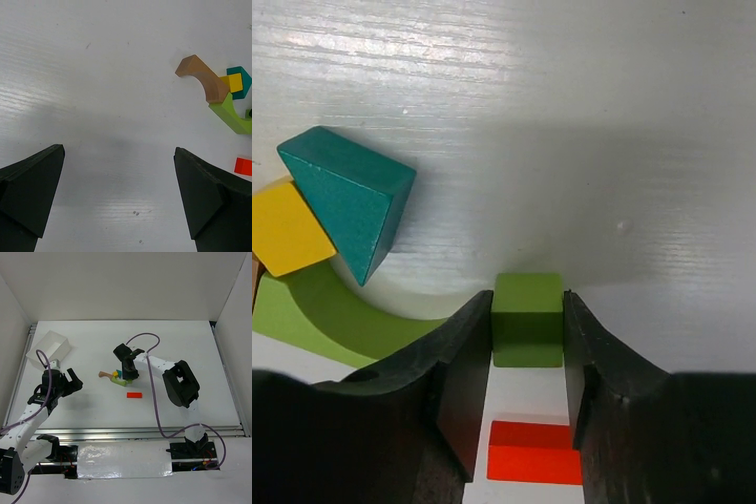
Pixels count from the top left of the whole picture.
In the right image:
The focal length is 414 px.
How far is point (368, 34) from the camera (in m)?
0.119
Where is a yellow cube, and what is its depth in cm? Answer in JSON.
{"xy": [280, 226], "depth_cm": 12.0}
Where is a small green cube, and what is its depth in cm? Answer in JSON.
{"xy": [527, 311], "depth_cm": 13.4}
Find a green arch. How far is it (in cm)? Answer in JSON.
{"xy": [330, 316], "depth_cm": 14.4}
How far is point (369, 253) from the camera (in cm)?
12.4
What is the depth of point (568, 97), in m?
0.127
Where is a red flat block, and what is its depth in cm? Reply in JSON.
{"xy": [534, 450], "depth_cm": 18.3}
